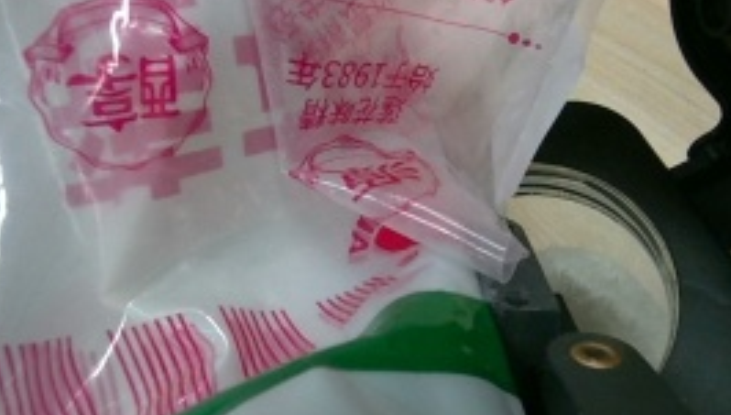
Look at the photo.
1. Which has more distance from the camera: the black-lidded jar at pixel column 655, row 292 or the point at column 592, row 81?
Probably the point at column 592, row 81.
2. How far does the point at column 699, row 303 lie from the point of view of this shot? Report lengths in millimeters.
Somewhere near 97mm.
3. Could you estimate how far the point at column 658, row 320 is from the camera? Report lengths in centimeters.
Roughly 10.4cm.
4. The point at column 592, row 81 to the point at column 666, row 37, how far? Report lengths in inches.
Somewhere around 1.3in.
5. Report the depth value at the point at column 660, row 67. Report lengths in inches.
About 8.6in.
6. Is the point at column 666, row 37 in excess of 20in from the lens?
nope
